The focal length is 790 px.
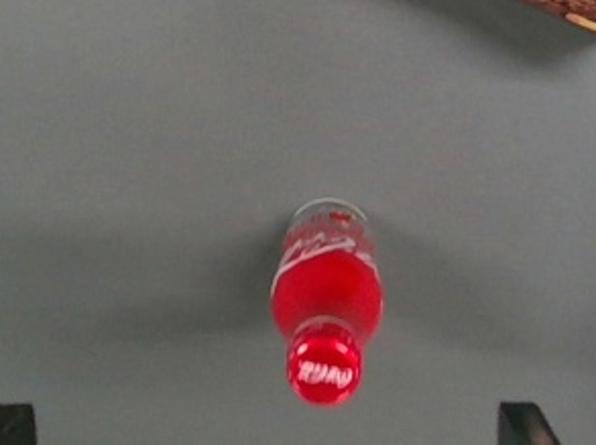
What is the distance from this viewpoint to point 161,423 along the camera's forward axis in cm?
51.0

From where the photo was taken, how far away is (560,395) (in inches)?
19.46

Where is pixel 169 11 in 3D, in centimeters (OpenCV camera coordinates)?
(-7.5, -12.3, 44.9)

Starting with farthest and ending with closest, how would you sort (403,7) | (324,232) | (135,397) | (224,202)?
(135,397)
(224,202)
(403,7)
(324,232)

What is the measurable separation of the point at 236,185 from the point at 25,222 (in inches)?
5.21

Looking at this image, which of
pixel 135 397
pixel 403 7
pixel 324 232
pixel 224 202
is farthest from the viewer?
pixel 135 397

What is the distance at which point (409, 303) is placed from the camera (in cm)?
48.4

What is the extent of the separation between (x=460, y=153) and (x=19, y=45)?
0.882 feet

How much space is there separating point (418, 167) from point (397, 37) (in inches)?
3.06

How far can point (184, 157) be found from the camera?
46.9 cm

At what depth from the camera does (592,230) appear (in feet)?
1.538

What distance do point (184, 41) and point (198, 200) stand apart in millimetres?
95

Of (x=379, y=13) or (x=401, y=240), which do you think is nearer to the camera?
(x=379, y=13)

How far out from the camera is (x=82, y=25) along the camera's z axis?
453 millimetres

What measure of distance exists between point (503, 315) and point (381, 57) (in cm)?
17.4

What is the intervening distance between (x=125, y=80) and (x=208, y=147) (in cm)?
6.3

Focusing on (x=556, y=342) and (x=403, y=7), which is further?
(x=556, y=342)

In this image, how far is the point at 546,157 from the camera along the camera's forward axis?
460 millimetres

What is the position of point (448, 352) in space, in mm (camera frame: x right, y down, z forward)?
(93, 79, 491)

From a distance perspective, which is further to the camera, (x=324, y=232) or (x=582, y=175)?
(x=582, y=175)

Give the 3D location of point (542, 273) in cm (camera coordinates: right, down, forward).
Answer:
(14.8, 3.0, 47.6)

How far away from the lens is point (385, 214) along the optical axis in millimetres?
472

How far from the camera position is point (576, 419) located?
19.58 inches
